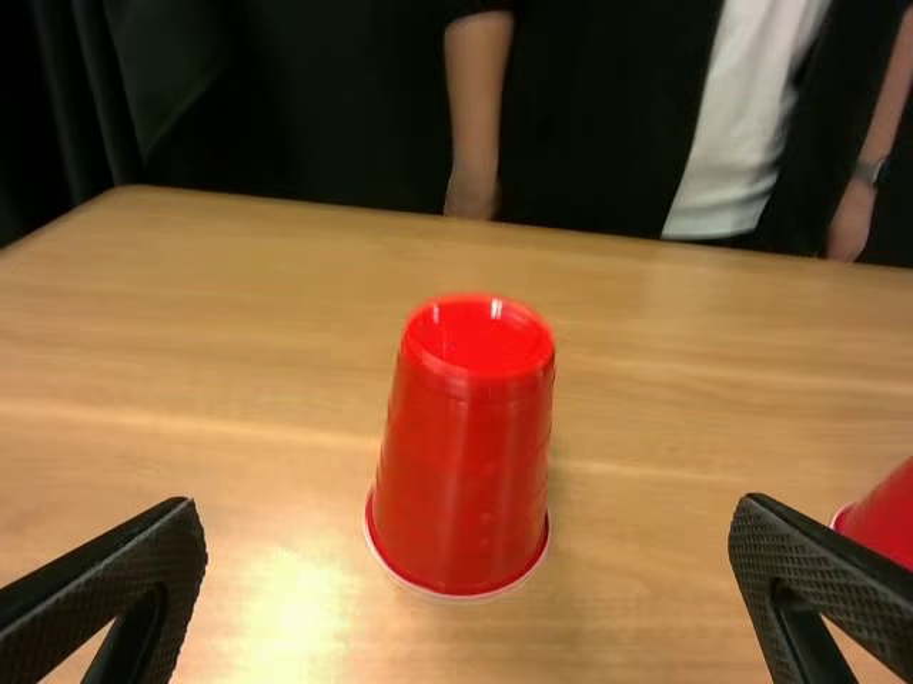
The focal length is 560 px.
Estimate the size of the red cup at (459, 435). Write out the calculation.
Physical size ≈ 13.5 cm
Opposite edges: (454, 596), (465, 295)
Size in pixels = sqrt((465 - 454)^2 + (596 - 295)^2) = 301 px
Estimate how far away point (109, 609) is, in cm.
6.1
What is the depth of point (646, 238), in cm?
64.9
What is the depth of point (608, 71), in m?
0.566
